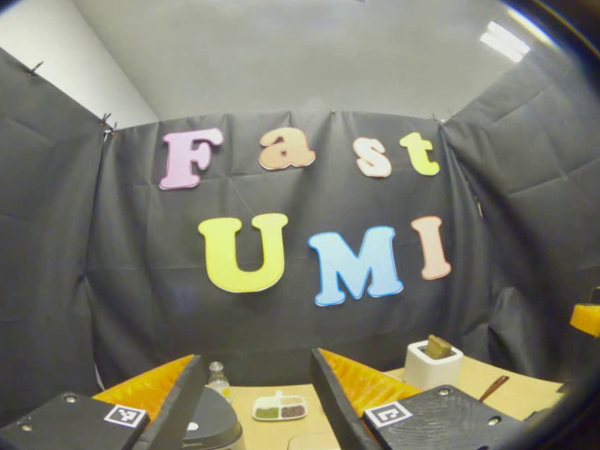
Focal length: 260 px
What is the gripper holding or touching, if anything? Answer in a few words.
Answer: Nothing
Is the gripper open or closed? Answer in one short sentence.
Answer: The gripper is open.
Need depth of the small divided dish located at [279, 408] from the camera. (Unit: inches) Digits only.
Answer: 23.3
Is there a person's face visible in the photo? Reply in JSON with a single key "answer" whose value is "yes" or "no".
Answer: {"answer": "no"}
